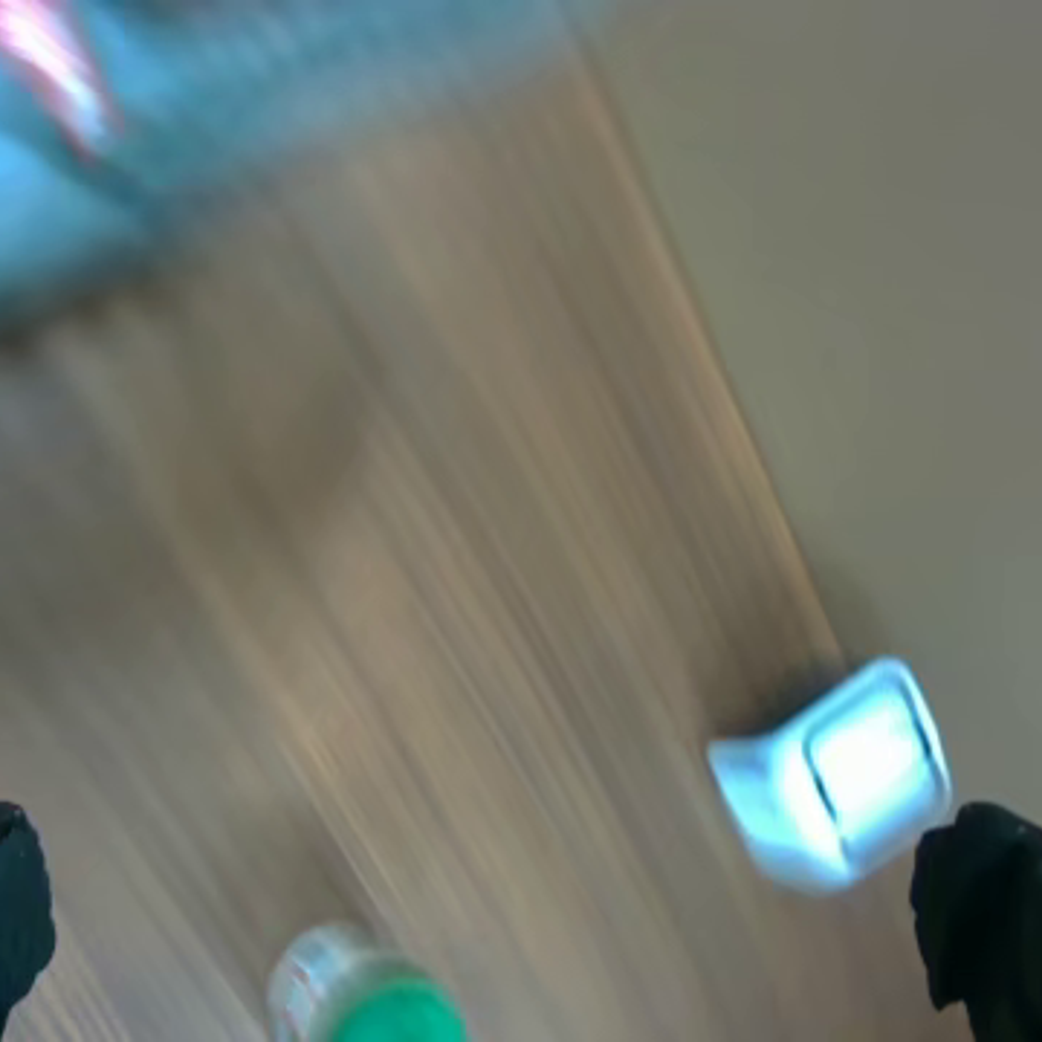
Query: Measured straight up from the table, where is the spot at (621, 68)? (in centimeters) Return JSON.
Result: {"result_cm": 3.3}
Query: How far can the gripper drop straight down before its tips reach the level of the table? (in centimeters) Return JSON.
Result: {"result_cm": 38.4}
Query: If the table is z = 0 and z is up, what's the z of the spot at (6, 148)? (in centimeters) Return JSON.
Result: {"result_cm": 2.7}
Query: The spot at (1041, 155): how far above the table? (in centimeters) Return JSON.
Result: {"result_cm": 24.6}
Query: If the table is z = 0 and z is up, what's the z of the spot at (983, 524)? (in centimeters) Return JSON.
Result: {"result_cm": 14.4}
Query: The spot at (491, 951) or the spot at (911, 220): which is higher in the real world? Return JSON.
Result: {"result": "spot at (911, 220)"}
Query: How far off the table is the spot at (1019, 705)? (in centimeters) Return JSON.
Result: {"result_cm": 12.0}
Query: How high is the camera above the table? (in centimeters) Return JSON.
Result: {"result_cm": 46.9}
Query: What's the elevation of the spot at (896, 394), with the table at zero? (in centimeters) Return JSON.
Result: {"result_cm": 12.3}
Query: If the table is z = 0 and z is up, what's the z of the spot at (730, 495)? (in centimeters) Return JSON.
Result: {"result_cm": 0.0}
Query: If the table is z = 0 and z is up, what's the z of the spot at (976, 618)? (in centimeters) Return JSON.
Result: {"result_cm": 11.4}
